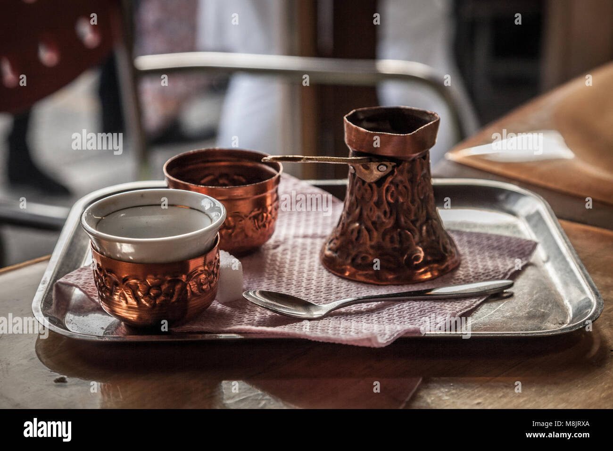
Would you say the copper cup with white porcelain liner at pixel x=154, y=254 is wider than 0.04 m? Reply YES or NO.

YES

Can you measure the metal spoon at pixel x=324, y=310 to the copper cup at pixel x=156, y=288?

About 0.087 m, straight-line.

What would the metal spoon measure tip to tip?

Around 0.137 m, longest side.

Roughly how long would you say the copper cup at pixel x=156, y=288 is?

0.057 m.

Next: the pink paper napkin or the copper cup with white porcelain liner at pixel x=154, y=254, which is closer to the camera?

The copper cup with white porcelain liner is nearer the lens.

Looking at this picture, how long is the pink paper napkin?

That's around 0.258 m.

